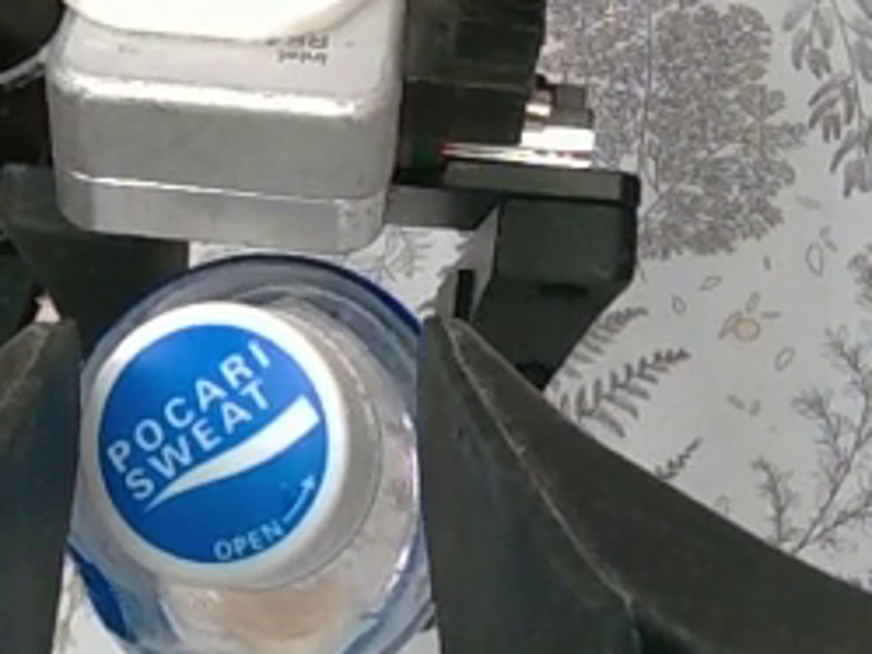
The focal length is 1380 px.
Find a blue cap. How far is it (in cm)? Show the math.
Pixel: (215, 421)
Edges: (222, 306), (222, 585)
Apparent span = 585 − 306 = 279 px
Actual span ≈ 2.9 cm
Distance from the camera = focal length × actual span / apparent span = 1380 × 2.9 / 279 = 14.3 cm
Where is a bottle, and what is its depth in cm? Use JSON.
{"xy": [246, 508], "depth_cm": 14.0}
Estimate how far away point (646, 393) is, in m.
0.410
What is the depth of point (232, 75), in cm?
15.8
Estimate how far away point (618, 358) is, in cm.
41.9
